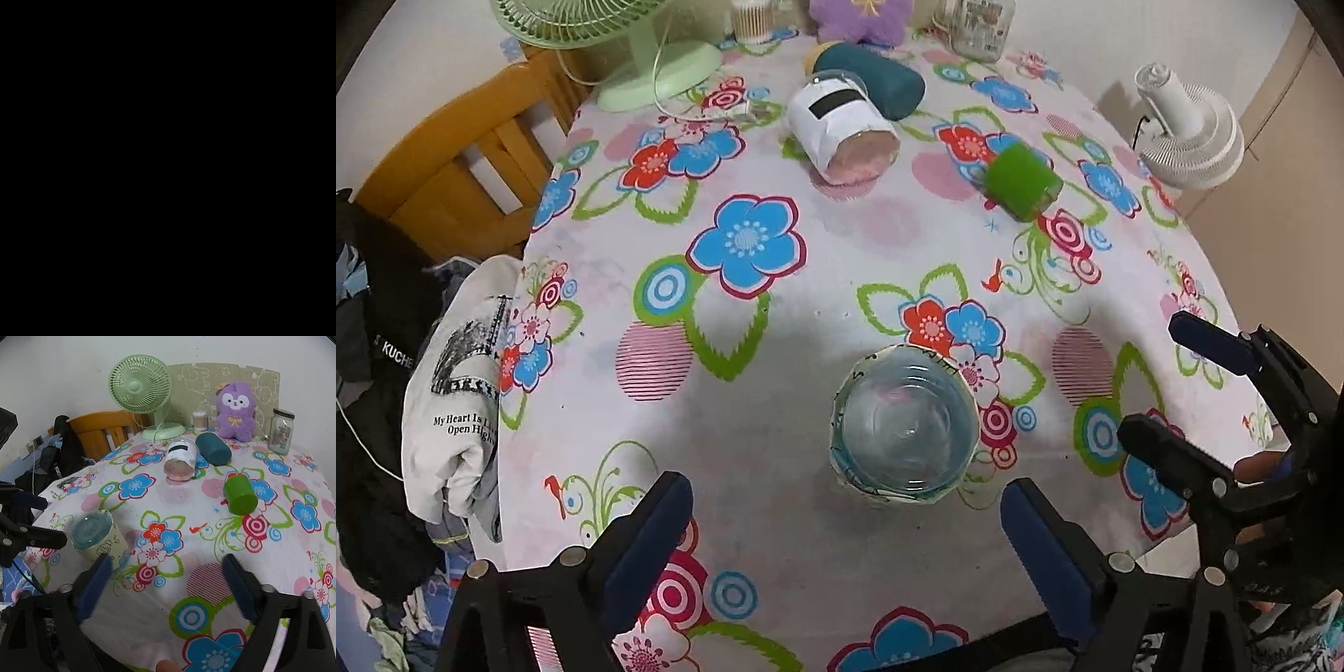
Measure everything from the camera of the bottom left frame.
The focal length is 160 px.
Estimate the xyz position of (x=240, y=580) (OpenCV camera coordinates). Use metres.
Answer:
(0.042, 0.042, 0.076)

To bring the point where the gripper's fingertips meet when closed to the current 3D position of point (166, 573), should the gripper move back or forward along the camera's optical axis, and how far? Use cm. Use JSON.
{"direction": "forward", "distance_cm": 6.8}

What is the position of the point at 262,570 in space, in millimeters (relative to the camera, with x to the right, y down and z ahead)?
(128, 87, 173)

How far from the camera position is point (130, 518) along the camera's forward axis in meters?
0.28

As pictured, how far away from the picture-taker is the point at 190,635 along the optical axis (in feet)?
0.43

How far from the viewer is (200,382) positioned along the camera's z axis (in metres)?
0.47

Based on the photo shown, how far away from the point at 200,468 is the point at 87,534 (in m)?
0.28

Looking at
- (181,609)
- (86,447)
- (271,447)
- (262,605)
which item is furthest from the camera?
(86,447)

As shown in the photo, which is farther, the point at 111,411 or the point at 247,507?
the point at 111,411

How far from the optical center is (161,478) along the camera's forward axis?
1.160 ft

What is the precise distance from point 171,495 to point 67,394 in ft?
3.37

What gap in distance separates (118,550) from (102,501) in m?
0.17

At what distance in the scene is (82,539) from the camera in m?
0.17

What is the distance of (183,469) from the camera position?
30.8cm

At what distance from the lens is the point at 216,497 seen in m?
0.29

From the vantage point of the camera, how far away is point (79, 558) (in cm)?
22.4

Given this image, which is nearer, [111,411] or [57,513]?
[57,513]

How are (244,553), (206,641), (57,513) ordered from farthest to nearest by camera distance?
(57,513) > (244,553) > (206,641)

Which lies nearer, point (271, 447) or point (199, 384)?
point (271, 447)

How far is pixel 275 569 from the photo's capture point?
0.556 ft

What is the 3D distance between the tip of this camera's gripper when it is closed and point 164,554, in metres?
0.09

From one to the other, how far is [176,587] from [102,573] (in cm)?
12.0

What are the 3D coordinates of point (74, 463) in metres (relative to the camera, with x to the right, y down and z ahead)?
(-0.592, -0.265, 0.870)

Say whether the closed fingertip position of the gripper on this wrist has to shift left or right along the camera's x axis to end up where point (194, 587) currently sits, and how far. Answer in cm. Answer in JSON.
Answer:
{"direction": "right", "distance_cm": 3.3}

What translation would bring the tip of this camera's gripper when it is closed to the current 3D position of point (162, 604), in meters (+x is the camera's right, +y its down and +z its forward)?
(-0.007, 0.077, 0.037)

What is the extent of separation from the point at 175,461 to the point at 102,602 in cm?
26.6

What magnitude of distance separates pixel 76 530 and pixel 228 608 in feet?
0.69
